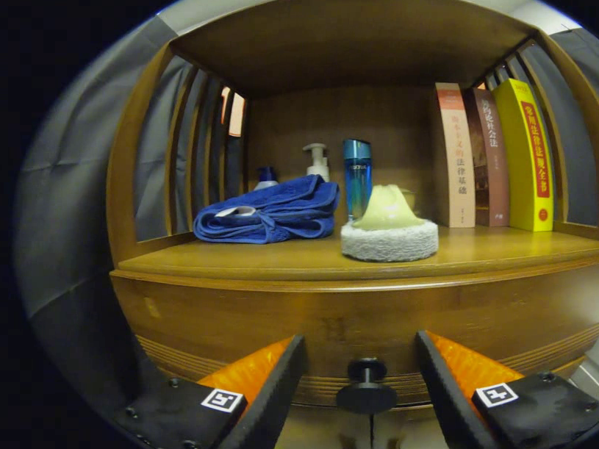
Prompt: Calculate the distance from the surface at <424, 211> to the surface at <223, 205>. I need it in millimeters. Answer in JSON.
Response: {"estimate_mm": 431}

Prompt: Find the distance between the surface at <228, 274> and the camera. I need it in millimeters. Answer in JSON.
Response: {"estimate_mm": 178}

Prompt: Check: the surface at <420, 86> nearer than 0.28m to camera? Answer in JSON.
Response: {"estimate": false}

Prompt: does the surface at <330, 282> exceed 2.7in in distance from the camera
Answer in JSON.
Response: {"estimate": true}

